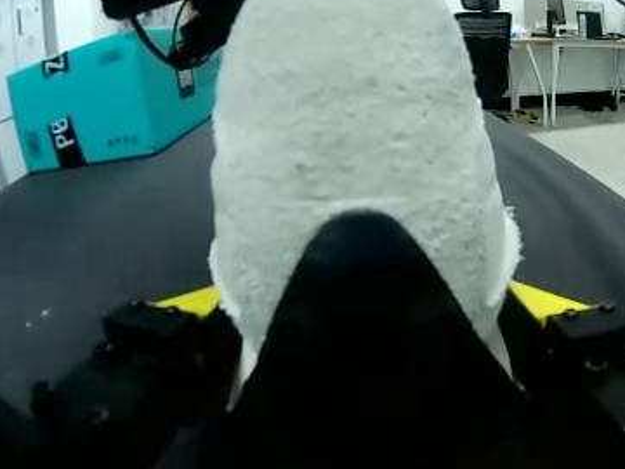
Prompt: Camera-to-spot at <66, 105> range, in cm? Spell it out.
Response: thirty-nine centimetres

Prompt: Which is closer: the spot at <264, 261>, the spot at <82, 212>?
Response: the spot at <264, 261>

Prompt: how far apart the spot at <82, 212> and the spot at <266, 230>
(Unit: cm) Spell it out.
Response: thirty centimetres

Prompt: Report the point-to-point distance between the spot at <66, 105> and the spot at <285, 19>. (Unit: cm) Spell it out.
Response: forty-nine centimetres

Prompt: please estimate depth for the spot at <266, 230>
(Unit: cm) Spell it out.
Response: seven centimetres

